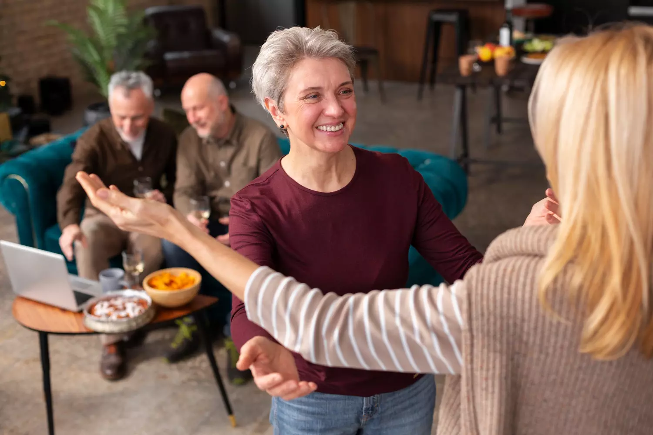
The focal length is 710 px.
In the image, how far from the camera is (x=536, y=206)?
55.6 inches

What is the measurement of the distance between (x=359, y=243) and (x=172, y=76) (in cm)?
681

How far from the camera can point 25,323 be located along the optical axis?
2.59 m

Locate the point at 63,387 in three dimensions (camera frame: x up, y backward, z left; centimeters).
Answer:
(-74, -309, 114)

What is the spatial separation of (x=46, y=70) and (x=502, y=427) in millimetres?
7931

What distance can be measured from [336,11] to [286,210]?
7.73 meters

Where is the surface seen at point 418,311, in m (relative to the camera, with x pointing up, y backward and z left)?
(-0.13, -0.96, -0.12)

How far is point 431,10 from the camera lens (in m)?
8.13

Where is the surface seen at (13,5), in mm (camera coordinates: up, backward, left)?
(2171, -7316, 3206)

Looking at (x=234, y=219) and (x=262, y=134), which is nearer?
(x=234, y=219)

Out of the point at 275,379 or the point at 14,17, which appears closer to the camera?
the point at 275,379

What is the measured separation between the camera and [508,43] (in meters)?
5.50

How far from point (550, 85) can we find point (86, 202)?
3.11m

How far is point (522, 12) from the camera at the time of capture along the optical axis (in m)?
7.45

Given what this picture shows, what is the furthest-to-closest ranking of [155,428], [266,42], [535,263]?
[155,428], [266,42], [535,263]

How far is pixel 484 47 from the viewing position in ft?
17.7

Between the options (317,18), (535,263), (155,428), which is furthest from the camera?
(317,18)

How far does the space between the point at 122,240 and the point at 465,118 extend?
3.06 metres

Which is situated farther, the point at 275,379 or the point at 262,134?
the point at 262,134

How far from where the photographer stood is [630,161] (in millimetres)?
839

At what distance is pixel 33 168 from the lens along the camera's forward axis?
354 cm

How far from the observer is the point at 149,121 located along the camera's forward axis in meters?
3.57

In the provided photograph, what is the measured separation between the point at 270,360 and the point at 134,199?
355 millimetres
